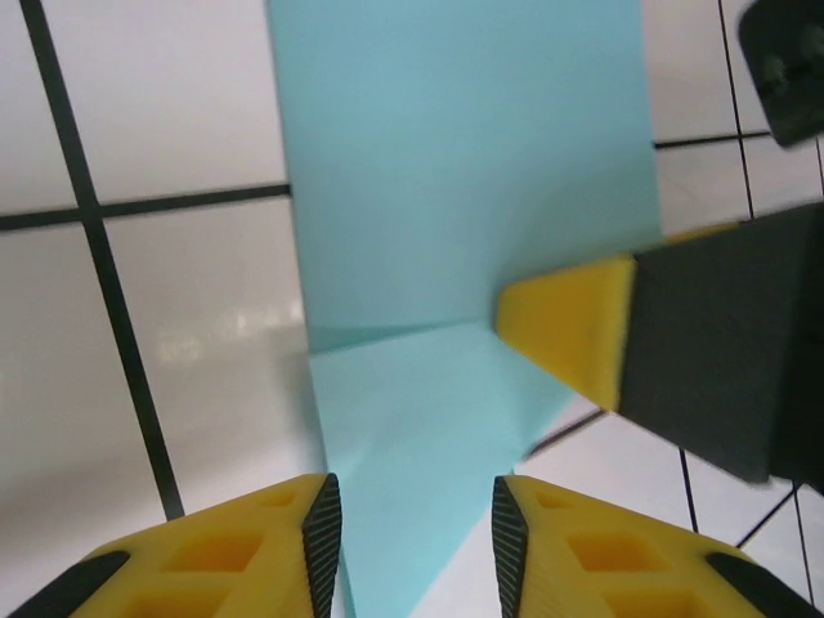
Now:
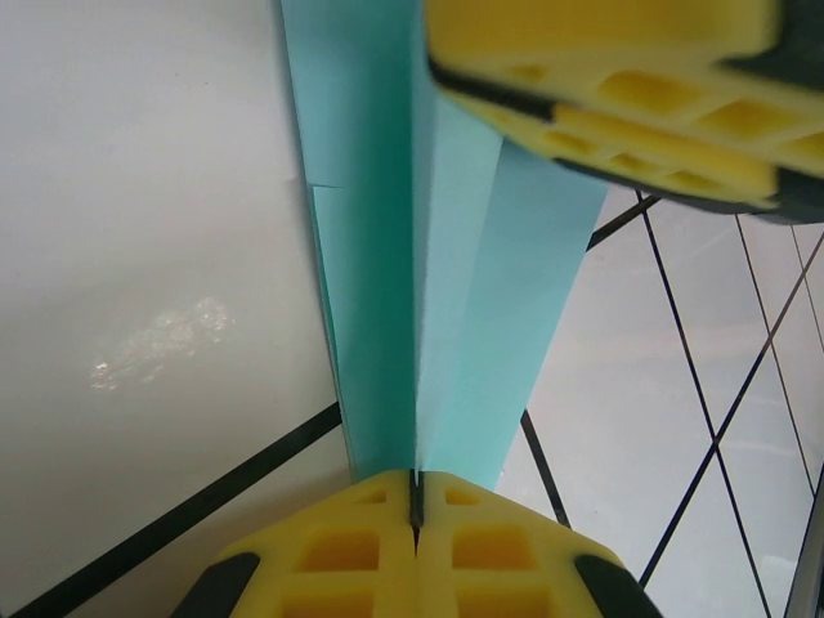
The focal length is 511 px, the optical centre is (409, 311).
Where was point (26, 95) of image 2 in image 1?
[263, 344]
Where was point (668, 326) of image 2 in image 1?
[673, 477]
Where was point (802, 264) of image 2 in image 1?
out of view
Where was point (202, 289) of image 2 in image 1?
[330, 448]
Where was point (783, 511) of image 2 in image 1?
out of view
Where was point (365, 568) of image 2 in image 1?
on the gripper
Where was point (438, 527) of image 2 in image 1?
on the gripper
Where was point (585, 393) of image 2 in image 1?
hidden
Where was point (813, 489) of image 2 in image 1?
out of view
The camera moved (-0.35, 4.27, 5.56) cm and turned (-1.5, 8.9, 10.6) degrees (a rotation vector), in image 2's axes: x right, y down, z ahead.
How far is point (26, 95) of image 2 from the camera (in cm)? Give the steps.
In image 1: (263, 344)
Lens distortion: small
Without the rotation = (263, 344) rotated by (1.5, -8.9, -10.6) degrees = (181, 368)
Disparity in y = 368 − 95 = 273 px
Pixels from centre = 368 − 311 = 57 px
Depth = (focal length × move down − pixels from centre × move ahead) ÷ disparity = (511 × 4.27 − 57 × 5.56) ÷ 273 = (2181.97 − 316.92) ÷ 273 = 1865.05 ÷ 273 = 6.8 cm
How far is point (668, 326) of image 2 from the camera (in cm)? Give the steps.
In image 1: (673, 477)
Lens distortion: small
Without the rotation = (673, 477) rotated by (1.5, -8.9, -10.6) degrees = (600, 411)
Disparity in y = 411 − 326 = 85 px
Pixels from centre = 411 − 311 = 100 px
Depth = (focal length × move down − pixels from centre × move ahead) ÷ disparity = (511 × 4.27 − 100 × 5.56) ÷ 85 = (2181.97 − 556) ÷ 85 = 1625.97 ÷ 85 = 19.1 cm
